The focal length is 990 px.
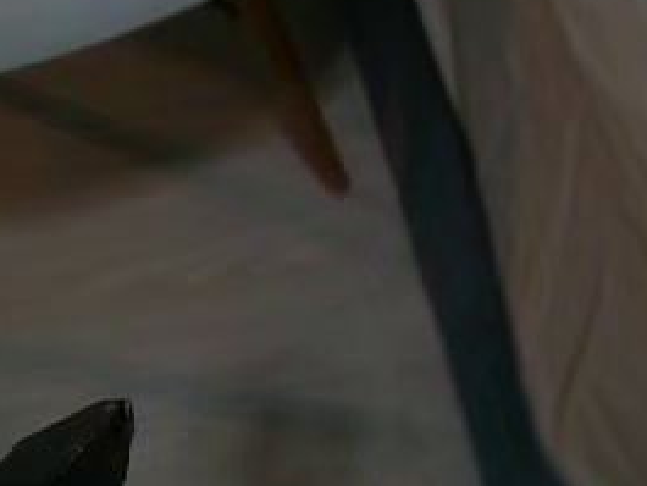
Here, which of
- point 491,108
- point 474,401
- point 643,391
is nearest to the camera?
point 643,391

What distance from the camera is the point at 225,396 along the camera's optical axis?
0.794 meters

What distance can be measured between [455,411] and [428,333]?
6.9 centimetres

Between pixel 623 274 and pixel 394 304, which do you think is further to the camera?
pixel 394 304

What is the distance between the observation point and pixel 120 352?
0.800 m

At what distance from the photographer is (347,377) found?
0.808 metres

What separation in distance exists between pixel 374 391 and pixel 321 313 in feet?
0.258

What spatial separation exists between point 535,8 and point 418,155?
10.73 inches

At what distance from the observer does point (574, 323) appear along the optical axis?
503 millimetres

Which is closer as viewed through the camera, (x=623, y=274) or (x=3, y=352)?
(x=623, y=274)

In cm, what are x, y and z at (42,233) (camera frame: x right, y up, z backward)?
(-23.3, 0.7, -83.3)

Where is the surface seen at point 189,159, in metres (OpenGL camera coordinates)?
(-0.116, 0.071, -0.869)

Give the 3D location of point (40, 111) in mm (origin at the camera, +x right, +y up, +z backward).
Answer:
(-245, 113, -876)

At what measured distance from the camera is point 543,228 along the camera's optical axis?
0.526 meters

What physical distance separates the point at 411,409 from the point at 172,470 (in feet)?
0.646

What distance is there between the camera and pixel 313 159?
2.812ft

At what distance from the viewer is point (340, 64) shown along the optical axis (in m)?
0.920

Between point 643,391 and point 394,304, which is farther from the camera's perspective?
point 394,304

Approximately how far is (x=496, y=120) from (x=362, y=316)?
0.971ft

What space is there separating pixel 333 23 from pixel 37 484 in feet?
2.883

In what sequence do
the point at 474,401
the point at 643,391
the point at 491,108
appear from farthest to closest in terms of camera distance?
the point at 474,401 → the point at 491,108 → the point at 643,391

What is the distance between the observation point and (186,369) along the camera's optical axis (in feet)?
2.620

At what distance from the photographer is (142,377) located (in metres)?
0.794
